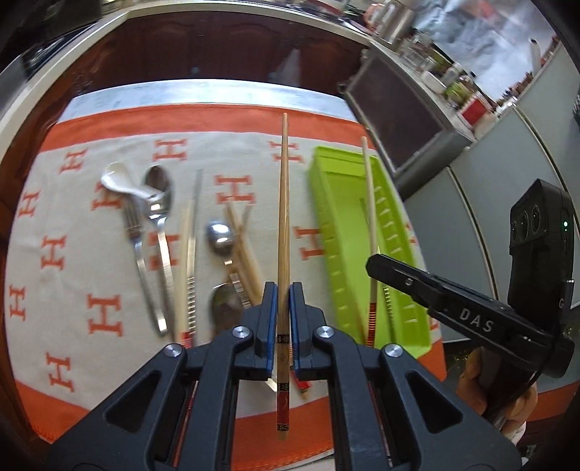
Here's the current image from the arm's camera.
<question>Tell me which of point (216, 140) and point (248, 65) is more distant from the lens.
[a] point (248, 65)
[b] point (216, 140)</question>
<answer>[a]</answer>
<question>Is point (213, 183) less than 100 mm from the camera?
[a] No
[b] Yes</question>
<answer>[a]</answer>
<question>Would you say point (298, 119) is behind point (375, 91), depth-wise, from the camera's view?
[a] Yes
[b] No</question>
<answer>[b]</answer>
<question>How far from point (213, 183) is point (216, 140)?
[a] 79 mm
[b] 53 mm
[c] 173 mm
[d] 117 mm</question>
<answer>[a]</answer>
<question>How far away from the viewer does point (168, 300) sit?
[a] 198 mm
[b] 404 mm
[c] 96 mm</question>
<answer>[a]</answer>
